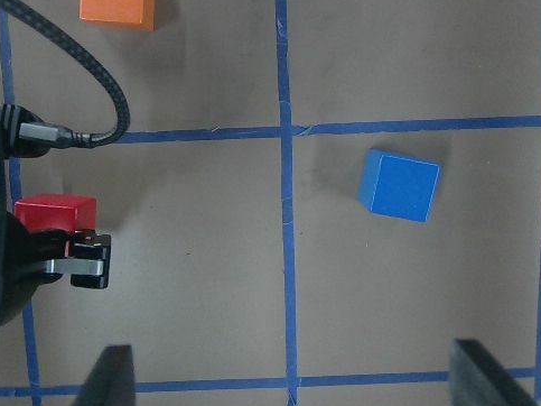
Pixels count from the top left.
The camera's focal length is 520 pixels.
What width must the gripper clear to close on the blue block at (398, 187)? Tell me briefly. Looks like 0.061 meters.
